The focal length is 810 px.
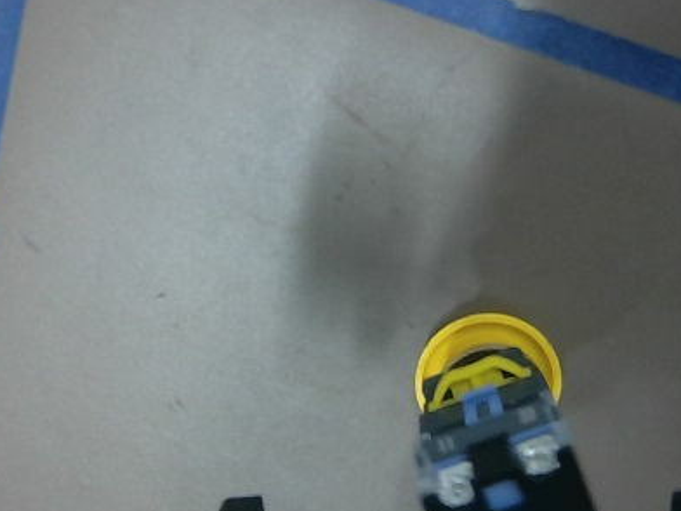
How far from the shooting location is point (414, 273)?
8.53 inches

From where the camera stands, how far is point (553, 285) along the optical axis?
21.2 centimetres

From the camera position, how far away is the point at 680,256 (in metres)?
0.205

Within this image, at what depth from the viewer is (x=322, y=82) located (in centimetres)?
20.5

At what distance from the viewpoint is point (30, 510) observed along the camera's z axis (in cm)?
25.5

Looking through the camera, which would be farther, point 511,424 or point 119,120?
point 119,120

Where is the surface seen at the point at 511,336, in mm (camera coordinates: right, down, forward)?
(46, 22, 214)

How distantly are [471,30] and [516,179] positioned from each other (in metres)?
0.040

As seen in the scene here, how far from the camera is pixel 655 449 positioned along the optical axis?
222 mm

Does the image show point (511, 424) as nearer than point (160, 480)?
Yes

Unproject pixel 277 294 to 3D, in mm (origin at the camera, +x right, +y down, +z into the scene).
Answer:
(-17, 11, 224)

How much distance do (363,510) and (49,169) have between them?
131 millimetres

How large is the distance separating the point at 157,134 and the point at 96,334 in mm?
61

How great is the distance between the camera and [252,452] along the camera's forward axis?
239mm

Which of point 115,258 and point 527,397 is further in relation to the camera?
point 115,258

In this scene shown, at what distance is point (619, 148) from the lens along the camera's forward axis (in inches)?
7.85

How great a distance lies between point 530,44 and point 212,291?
0.352ft

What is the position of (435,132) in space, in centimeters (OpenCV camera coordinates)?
(2.4, -3.1, 20.5)

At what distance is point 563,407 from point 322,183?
0.091 m

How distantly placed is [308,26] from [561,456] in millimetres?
119

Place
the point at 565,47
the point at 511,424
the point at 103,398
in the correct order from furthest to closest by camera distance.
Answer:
the point at 103,398 > the point at 565,47 > the point at 511,424

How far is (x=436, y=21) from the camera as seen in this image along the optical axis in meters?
0.197

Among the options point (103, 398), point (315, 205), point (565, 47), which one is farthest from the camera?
point (103, 398)
